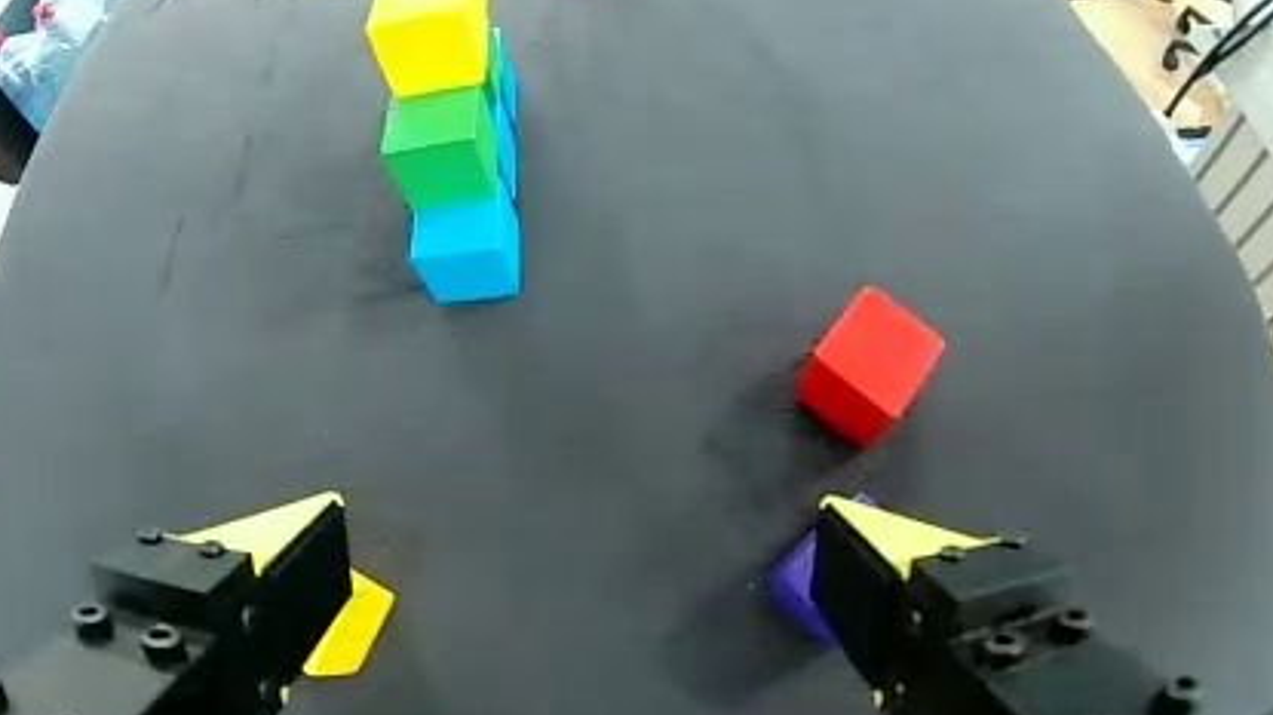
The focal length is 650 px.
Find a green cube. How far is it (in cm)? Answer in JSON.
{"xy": [437, 142], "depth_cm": 18.4}
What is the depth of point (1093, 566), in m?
0.14
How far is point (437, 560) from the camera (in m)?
0.18
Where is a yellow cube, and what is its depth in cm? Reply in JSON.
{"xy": [430, 4], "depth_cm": 17.3}
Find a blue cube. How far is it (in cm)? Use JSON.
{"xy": [464, 256], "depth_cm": 20.2}
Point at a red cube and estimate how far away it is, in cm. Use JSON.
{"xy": [872, 363], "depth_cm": 16.3}
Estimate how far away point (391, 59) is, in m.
0.18
